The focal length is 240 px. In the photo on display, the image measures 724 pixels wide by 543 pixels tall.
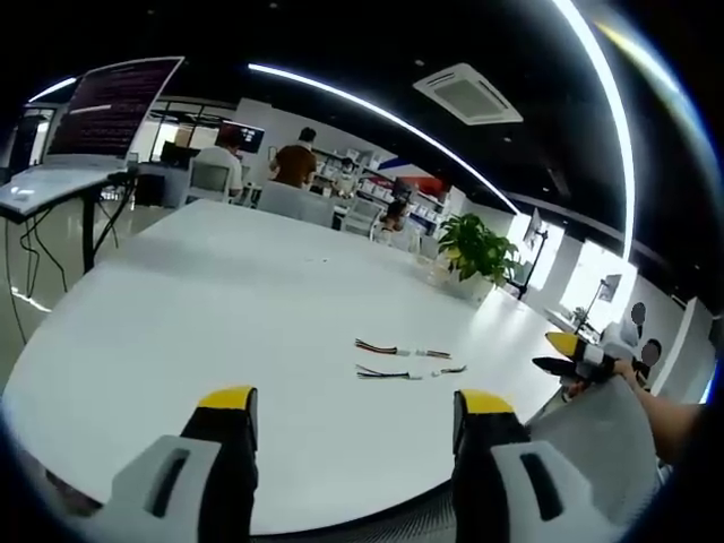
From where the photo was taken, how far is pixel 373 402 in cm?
24.6

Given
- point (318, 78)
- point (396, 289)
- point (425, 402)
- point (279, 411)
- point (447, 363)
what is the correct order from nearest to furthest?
point (279, 411) < point (425, 402) < point (447, 363) < point (396, 289) < point (318, 78)

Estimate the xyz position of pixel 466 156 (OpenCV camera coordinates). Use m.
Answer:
(2.339, -2.729, 4.332)

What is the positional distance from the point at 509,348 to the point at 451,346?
0.260 metres

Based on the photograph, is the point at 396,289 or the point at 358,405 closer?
the point at 358,405

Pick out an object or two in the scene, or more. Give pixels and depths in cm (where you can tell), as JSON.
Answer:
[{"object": "plant", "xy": [480, 249], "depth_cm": 80.7}, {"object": "cables", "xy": [391, 351]}, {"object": "table", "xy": [204, 316], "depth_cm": 26.3}]

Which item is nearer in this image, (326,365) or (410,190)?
(326,365)

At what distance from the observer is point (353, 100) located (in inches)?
134.24

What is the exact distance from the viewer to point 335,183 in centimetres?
433.0

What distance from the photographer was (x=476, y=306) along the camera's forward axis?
84.5 centimetres

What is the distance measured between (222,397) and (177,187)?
192.91 inches

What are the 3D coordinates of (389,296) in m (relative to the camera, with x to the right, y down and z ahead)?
(0.075, 0.038, 0.594)

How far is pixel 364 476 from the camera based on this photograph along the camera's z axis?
0.152 meters

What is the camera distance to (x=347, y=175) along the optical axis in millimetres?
4365

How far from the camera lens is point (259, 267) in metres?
0.470

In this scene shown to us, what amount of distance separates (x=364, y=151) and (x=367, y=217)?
3.288 m

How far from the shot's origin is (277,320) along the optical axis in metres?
0.327

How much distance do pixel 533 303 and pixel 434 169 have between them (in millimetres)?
4295
